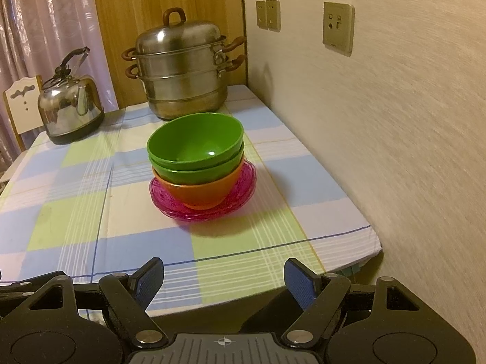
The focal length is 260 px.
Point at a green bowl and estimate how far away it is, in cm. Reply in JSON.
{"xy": [200, 140], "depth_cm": 45.0}
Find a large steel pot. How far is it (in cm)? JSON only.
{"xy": [181, 60], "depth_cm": 59.4}
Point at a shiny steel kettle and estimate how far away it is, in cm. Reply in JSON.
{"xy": [70, 110], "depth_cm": 66.2}
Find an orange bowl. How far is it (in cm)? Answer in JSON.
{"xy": [202, 196], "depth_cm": 38.4}
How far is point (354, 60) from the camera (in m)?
0.34
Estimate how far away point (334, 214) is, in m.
0.42
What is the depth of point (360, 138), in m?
0.39
